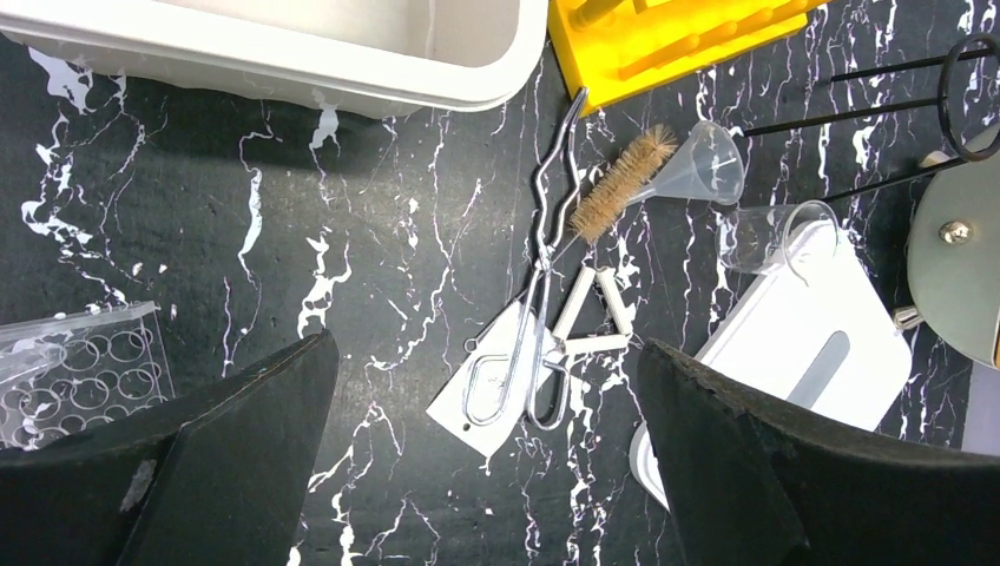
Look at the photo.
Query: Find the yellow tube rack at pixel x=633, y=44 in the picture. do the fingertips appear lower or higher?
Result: lower
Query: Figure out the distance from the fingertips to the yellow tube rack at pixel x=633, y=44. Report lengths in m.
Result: 0.292m
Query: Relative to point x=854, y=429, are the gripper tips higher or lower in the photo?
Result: higher
